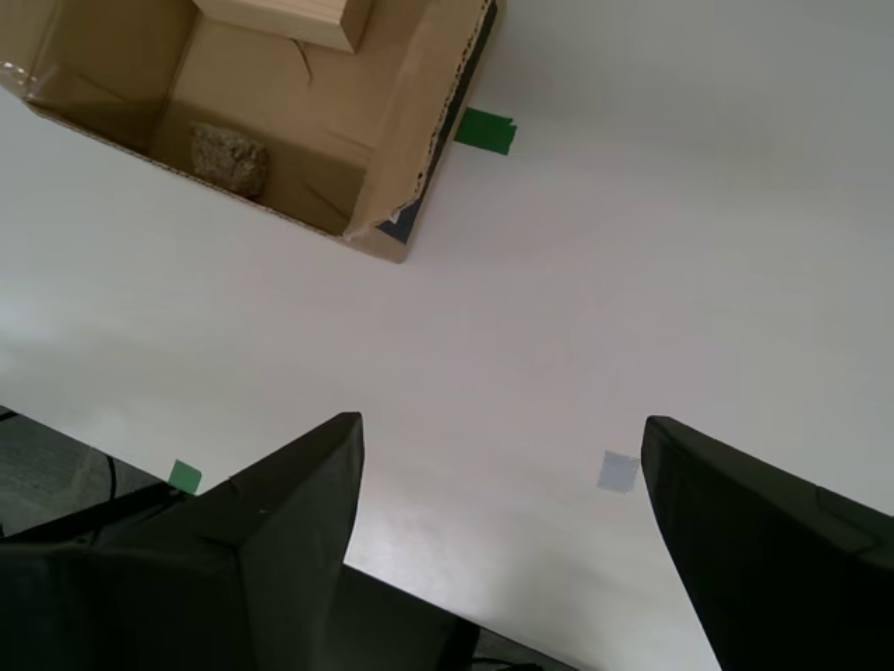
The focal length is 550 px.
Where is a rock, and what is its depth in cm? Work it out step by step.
Position in the image: (228, 160)
Edges: (191, 148), (265, 172)
Size in pixels = sqrt((265 - 191)^2 + (172 - 148)^2) = 78 px
Physical size: about 5.8 cm
Depth = focal length * physical size / size in pixels = 550 * 5.8 / 78 = 40.9 cm
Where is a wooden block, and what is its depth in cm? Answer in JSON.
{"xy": [333, 24], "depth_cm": 36.4}
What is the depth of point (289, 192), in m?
0.409
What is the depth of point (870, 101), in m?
0.343
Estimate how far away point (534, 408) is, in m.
0.378
